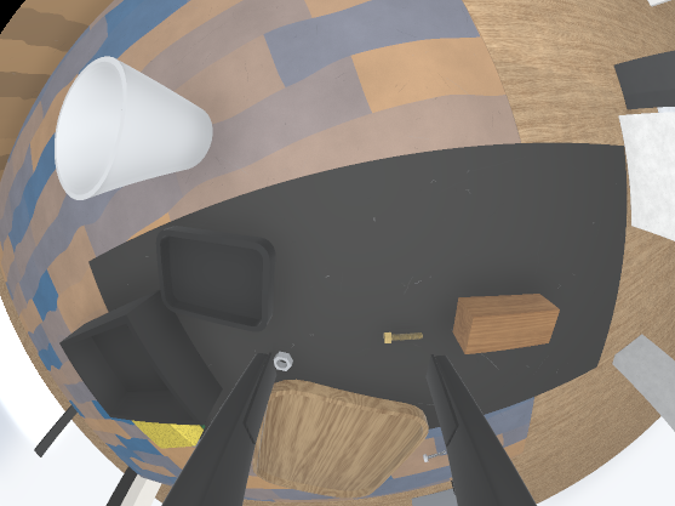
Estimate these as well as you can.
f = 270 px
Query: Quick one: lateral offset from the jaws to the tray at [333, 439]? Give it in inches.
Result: left 0.9
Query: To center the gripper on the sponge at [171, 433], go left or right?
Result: left
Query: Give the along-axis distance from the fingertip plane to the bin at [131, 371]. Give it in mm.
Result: 106
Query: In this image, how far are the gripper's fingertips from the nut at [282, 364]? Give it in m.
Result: 0.159
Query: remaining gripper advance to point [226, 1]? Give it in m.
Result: 0.126
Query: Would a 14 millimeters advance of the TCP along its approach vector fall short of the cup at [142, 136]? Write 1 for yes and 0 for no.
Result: 1
